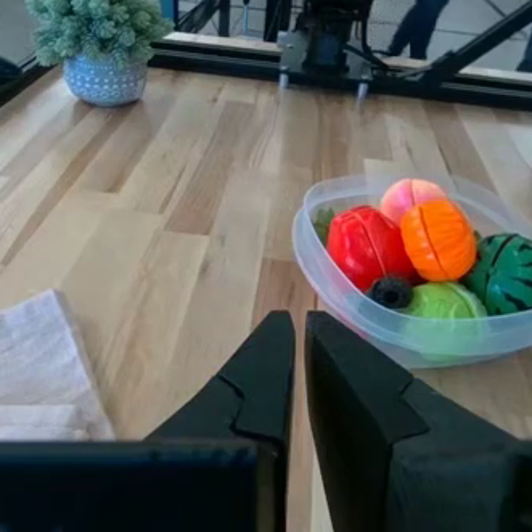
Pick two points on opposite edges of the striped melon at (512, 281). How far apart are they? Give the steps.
True size ≈ 4.9 cm
Edge pixels: (503, 235), (518, 310)
Size in the image = √((518 − 503)² + (310 − 235)²) = 76 px
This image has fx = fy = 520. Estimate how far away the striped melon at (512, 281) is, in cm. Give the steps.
Depth = focal length × true size / size in the image = 520 × 4.9 / 76 = 33.5 cm
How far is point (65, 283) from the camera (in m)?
0.361
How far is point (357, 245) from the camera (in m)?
0.341
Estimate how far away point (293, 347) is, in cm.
8.7
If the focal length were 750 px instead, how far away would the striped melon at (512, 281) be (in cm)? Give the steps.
Depth = focal length × true size / size in the image = 750 × 4.9 / 76 = 48.4 cm
